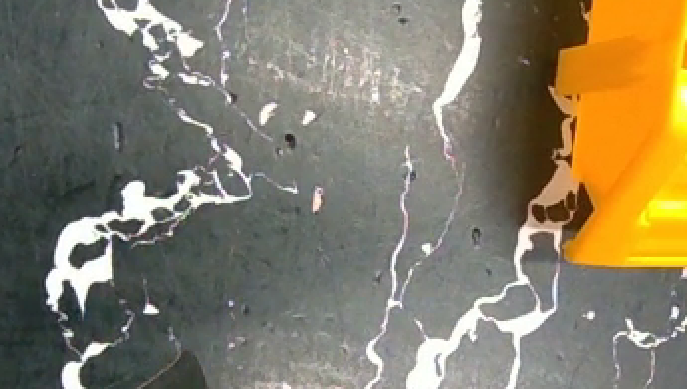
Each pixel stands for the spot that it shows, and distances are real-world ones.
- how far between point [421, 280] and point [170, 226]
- 7.6cm
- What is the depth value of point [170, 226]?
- 25.3cm
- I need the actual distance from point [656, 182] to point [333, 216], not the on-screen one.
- 9.6cm
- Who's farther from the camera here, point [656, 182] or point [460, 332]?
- point [460, 332]
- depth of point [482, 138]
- 26.7cm
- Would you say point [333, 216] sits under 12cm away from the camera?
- no
